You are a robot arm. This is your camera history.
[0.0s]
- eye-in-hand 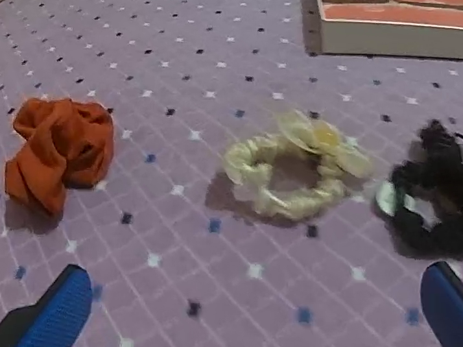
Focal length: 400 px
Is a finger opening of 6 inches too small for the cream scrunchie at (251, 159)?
nope
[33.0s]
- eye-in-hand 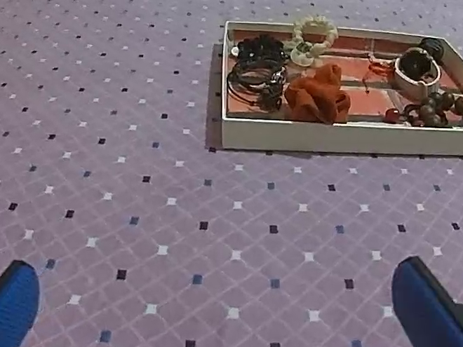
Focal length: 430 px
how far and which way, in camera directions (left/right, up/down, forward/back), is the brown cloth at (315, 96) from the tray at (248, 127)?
right: 2.4 inches, up: 1.1 inches, back: 0.6 inches
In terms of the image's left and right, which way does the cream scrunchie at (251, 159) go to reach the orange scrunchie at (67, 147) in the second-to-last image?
left
